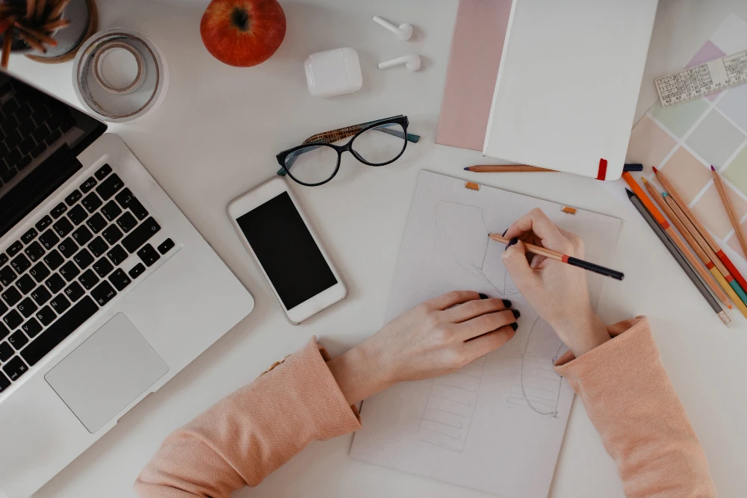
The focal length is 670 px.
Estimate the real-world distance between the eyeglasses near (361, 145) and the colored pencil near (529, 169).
~16.6 centimetres
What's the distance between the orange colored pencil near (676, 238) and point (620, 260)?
Somewhere around 5.7 centimetres.
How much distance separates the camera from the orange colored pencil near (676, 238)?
About 65.8 centimetres.
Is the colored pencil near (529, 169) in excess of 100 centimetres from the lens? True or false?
False
